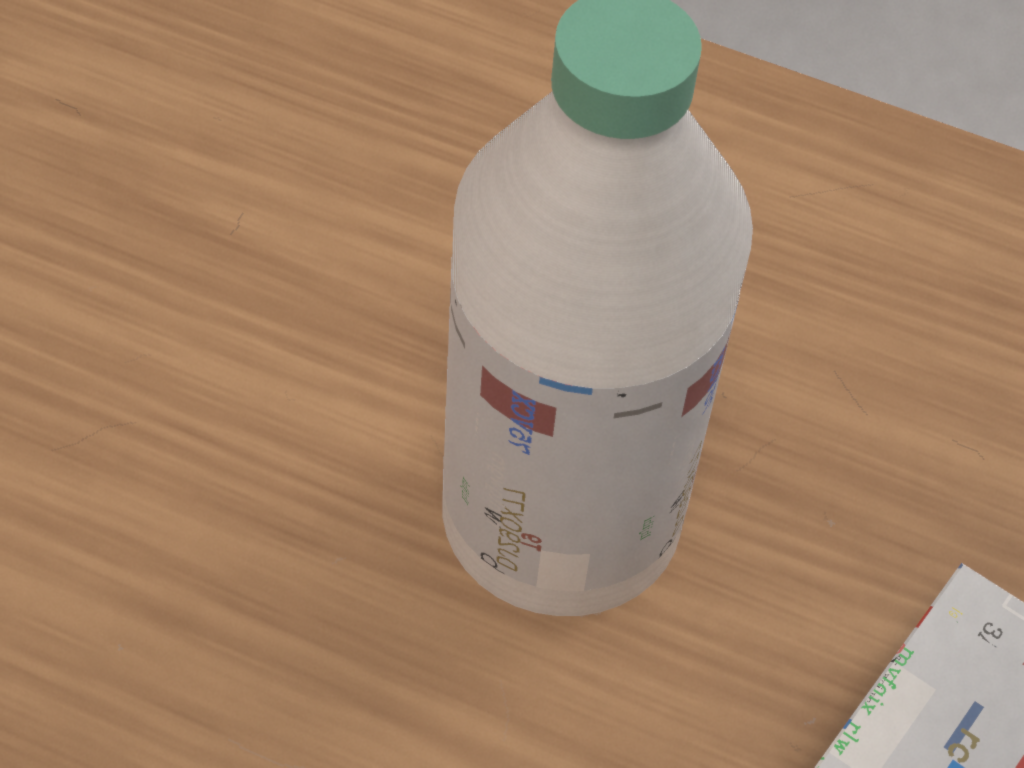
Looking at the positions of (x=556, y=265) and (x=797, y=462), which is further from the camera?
(x=797, y=462)

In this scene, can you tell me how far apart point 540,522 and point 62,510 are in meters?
0.14

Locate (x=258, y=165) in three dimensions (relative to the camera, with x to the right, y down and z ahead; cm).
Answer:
(-8.0, -6.9, 62.6)

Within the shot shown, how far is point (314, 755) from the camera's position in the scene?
51.7cm

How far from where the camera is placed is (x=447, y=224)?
61.6 cm

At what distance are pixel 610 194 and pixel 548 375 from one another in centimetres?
5.1

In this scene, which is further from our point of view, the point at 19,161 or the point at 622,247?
the point at 19,161

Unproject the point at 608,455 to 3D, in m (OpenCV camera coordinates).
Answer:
(0.023, 0.017, 0.473)

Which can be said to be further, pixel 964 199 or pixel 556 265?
pixel 964 199

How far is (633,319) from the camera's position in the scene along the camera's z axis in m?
0.43

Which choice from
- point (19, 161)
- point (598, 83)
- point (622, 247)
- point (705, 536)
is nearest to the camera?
point (598, 83)

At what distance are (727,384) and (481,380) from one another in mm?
140

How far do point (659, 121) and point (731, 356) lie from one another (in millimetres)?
199

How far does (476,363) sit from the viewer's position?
1.526ft

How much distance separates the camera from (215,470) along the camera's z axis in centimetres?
56.3

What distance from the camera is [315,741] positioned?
0.52m

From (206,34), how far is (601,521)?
25.0 centimetres

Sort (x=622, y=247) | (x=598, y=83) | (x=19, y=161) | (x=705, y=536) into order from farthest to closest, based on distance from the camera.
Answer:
(x=19, y=161), (x=705, y=536), (x=622, y=247), (x=598, y=83)

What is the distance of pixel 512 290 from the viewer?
43.4 cm

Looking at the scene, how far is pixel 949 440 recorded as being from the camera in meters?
0.58

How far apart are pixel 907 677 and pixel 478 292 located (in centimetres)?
15.2

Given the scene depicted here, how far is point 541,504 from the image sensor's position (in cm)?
49.5

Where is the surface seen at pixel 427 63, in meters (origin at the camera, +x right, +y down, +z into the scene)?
(-0.028, -0.106, 0.653)
